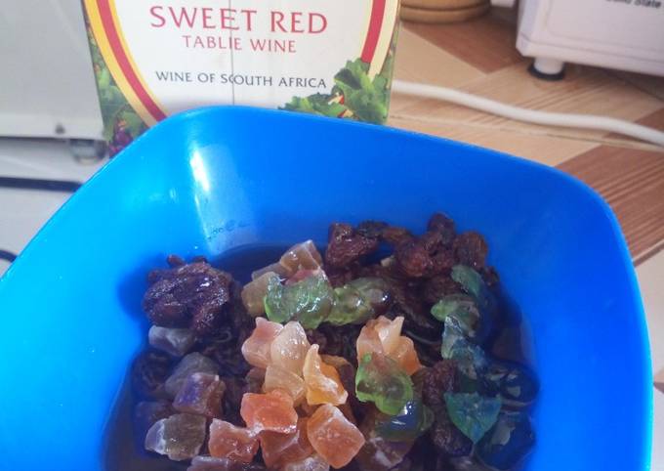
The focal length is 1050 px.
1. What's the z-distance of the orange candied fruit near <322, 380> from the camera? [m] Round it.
Around 0.25 metres
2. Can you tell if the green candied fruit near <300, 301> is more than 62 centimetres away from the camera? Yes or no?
No
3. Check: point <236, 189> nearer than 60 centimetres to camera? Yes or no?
Yes
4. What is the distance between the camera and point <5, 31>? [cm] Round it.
Around 31 centimetres
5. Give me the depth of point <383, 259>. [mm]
Around 302 millimetres
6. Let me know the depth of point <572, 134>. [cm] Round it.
Around 35 centimetres
